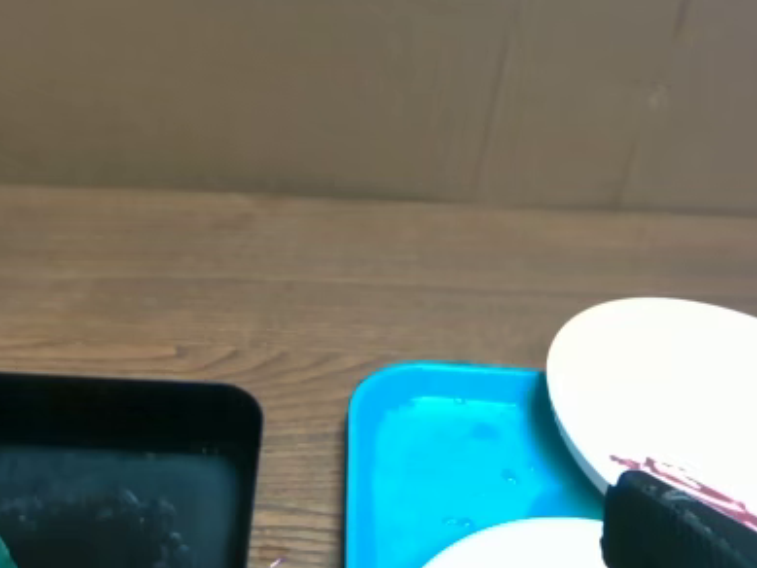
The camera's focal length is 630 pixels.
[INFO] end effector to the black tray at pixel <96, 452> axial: 7.0 inches.
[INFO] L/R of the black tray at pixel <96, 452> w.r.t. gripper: Left.
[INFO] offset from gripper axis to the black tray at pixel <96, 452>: 4.1 inches to the left, 5.8 inches down.
